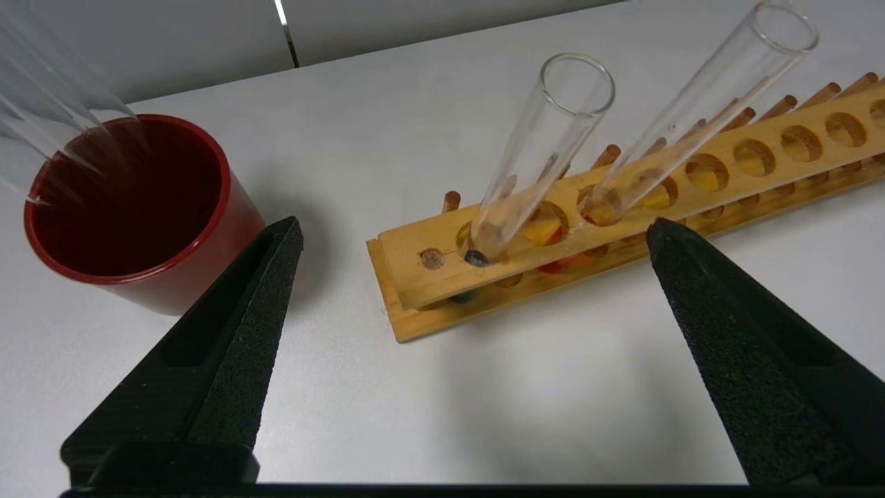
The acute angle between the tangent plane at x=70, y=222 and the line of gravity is 9°.
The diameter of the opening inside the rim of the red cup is 7 centimeters.
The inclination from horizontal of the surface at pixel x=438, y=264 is 2°.
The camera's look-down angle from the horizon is 68°.
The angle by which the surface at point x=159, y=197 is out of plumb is 11°.
